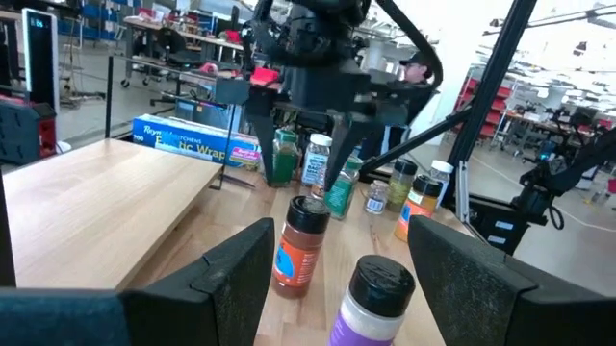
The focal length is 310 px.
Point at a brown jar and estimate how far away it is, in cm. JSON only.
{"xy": [304, 229], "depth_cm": 30.9}
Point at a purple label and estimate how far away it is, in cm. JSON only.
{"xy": [345, 332], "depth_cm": 22.5}
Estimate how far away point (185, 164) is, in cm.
49.6
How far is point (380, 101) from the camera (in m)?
0.283
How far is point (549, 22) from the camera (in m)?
3.769
